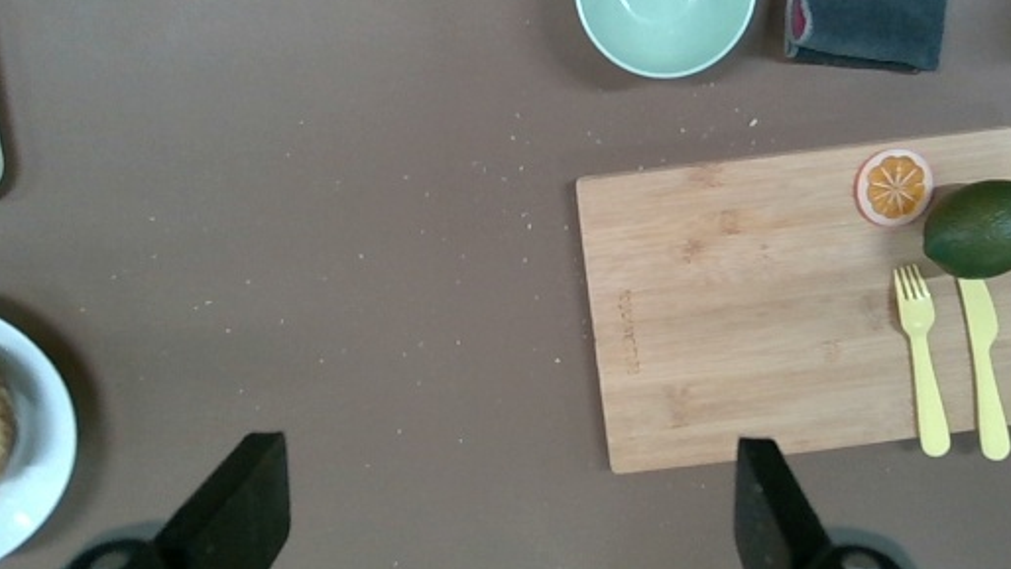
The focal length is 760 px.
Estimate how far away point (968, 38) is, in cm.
55.8
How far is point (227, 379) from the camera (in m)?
0.604
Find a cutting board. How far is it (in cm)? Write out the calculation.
Pixel: (783, 316)
Endpoints: (794, 151), (830, 449)
Span in pixels = √((830 − 794)² + (449 − 151)²) = 300 px
True span ≈ 23.9 cm
Depth = focal length × true span ÷ span in pixels = 760 × 23.9 ÷ 300 = 60.5 cm
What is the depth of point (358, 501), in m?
0.621
